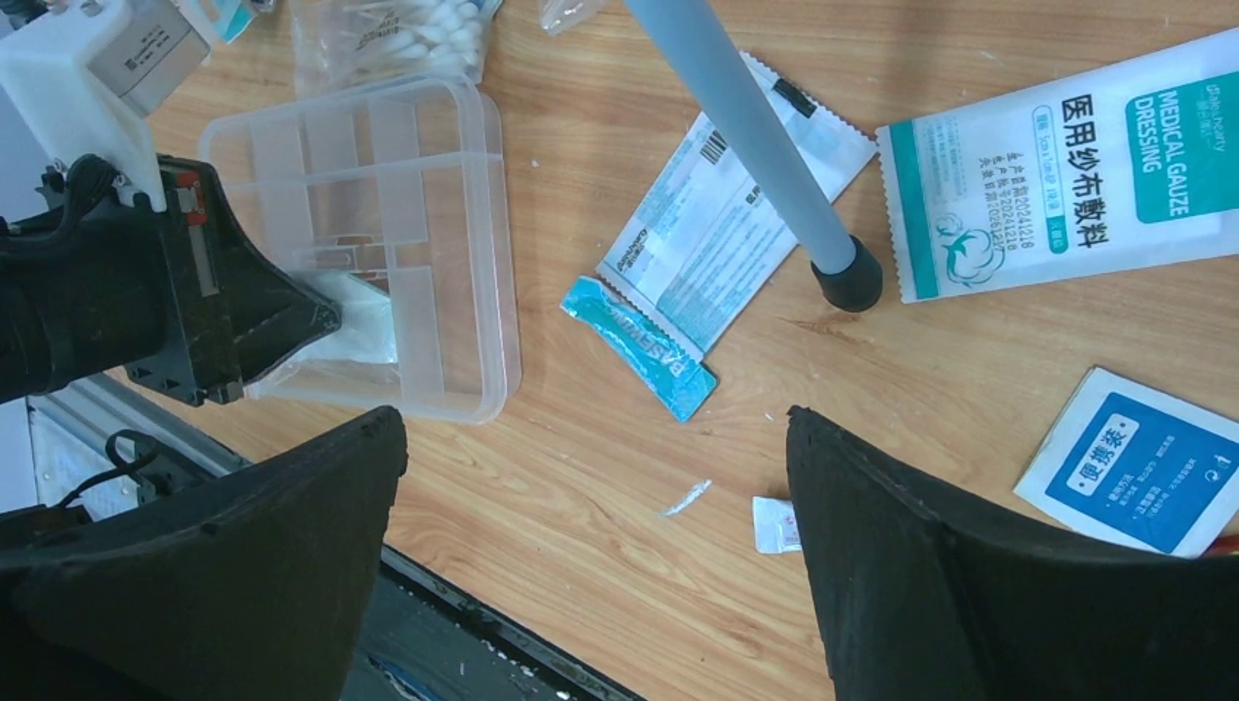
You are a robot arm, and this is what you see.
Q1. I'd like the real length of the teal packet at (677, 378), please.
A1. 2.9 inches.

Q2. From the camera, how far is the white packet at (1064, 181)?
A2. 7.3 inches.

Q3. How much jaw opening does the teal packet at (677, 378) require?
A3. 0.8 inches.

Q4. How much distance lies between the white packet at (1064, 181) and the teal packet at (677, 378), point to point?
A4. 5.7 inches.

